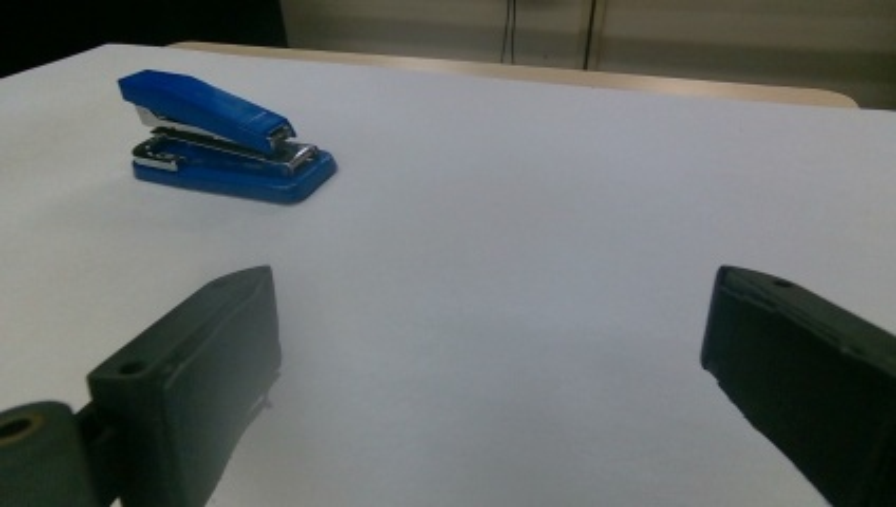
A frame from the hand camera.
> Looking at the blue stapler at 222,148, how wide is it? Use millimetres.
I'd say 59 millimetres.
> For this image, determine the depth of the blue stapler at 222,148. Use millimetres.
That's 272 millimetres.
